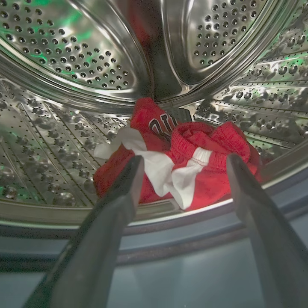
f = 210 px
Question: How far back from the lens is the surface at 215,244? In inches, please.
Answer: Depth: 6.6 inches.

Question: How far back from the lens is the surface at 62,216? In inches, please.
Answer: Depth: 7.4 inches.

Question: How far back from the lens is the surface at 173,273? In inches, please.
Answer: Depth: 6.4 inches.

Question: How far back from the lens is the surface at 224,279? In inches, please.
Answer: Depth: 5.8 inches.

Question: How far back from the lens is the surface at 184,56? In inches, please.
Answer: Depth: 15.3 inches.

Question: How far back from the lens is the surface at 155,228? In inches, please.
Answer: Depth: 7.6 inches.

